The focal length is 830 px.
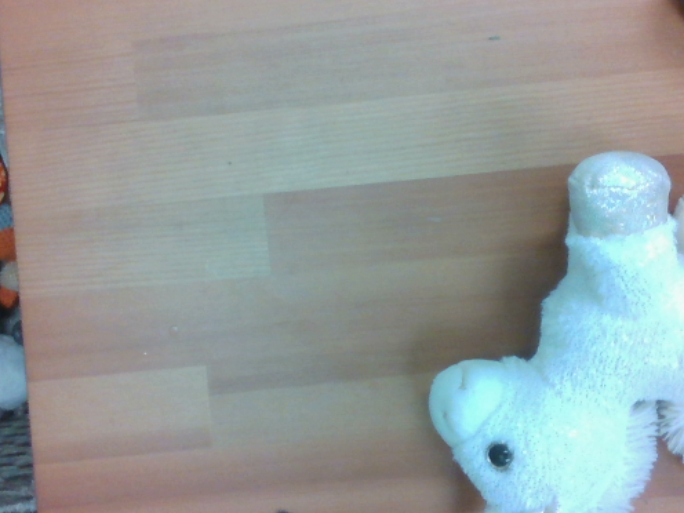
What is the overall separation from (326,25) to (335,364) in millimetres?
173

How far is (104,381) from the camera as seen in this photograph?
421 millimetres

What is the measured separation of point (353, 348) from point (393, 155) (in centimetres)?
10.0

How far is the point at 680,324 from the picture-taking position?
13.71 inches

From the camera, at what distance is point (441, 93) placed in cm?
42.4

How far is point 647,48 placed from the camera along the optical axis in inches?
16.68

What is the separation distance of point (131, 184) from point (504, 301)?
0.647ft

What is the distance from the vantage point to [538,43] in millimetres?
424

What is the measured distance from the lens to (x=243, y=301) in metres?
0.422

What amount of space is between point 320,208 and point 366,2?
109 millimetres

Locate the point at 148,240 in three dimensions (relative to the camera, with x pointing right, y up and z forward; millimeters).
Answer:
(-98, 8, 423)

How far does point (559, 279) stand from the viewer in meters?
0.421

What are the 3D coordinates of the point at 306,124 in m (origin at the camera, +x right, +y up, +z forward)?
(-0.018, 0.067, 0.425)

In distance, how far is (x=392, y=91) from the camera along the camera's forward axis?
42.5cm

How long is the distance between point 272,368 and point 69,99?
0.172 m

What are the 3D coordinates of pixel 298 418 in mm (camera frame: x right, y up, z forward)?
(-22, -81, 420)

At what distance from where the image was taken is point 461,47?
1.392 feet

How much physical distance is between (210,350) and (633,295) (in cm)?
20.2
